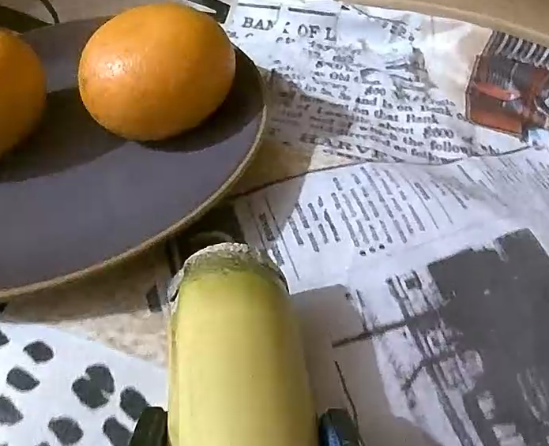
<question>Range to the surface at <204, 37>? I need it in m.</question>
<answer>0.176</answer>
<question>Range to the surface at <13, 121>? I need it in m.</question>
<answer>0.173</answer>
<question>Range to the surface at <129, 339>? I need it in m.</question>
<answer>0.141</answer>
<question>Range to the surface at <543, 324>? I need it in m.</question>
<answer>0.154</answer>
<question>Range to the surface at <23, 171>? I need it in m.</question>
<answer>0.186</answer>
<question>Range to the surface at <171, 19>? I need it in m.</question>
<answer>0.175</answer>
